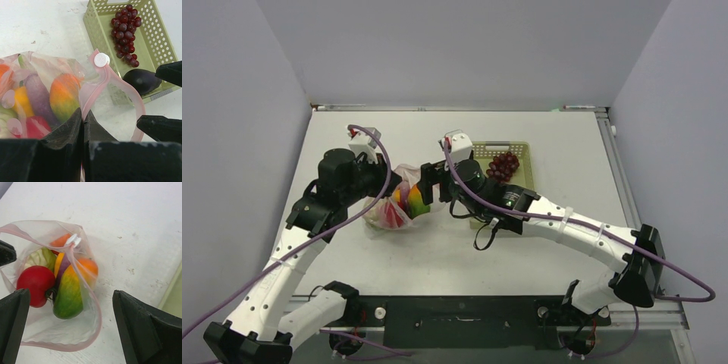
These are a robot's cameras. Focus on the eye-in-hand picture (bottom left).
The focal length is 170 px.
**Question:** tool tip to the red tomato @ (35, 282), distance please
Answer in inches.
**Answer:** approx. 6.5 inches

